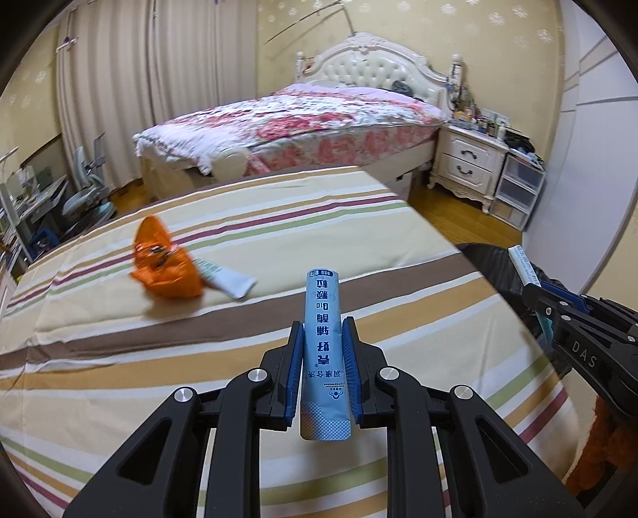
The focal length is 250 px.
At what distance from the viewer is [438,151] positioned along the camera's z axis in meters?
1.519

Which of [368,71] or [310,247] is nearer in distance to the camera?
[310,247]

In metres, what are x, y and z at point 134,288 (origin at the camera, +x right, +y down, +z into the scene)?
(-0.192, 0.021, 0.196)

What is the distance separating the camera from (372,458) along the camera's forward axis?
4.13 inches

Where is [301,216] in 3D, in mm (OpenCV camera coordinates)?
(-24, -59, 276)

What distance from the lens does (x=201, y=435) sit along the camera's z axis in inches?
2.22

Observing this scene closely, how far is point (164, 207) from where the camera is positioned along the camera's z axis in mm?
316

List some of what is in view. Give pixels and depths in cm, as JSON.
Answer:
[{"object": "white tube", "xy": [227, 279], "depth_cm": 19.7}, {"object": "orange bag", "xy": [166, 265], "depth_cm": 17.0}, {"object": "striped bedspread", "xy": [199, 359], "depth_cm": 15.0}, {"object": "pale blue sachet stick", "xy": [323, 343], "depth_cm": 10.7}]

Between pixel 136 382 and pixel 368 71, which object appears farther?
pixel 368 71

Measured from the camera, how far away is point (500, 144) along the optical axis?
1198 millimetres

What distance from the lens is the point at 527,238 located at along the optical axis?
3.966ft

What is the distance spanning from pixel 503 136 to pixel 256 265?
1.993 metres

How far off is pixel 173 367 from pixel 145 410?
1.64 inches

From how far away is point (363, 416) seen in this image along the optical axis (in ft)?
0.207

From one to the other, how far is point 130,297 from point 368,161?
1033mm

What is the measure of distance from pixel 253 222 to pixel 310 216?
0.066m

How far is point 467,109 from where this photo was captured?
4.581 feet

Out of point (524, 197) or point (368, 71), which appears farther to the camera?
point (368, 71)
